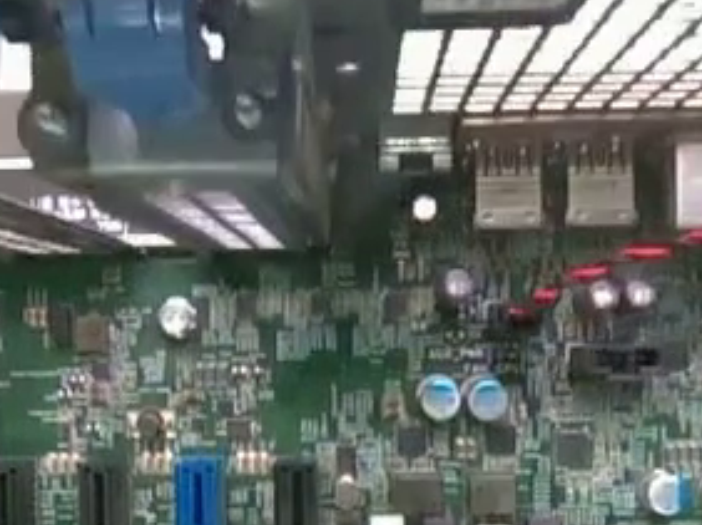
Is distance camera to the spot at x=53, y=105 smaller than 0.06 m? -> No.
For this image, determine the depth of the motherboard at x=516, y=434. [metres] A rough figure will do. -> 0.21
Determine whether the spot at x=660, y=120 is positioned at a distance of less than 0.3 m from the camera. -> Yes.
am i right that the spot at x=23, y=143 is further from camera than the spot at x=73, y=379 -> No.
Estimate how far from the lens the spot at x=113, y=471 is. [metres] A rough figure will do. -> 0.20
